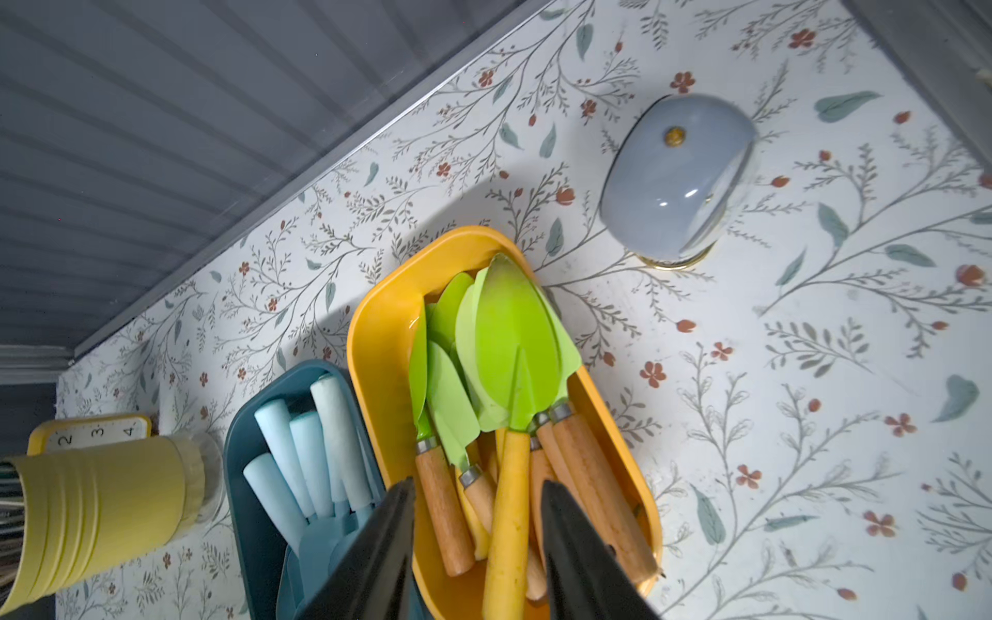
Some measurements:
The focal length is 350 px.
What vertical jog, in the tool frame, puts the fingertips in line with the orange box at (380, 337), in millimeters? down: 72 mm
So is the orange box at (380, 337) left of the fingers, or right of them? left
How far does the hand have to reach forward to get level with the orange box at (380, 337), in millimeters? 197 mm
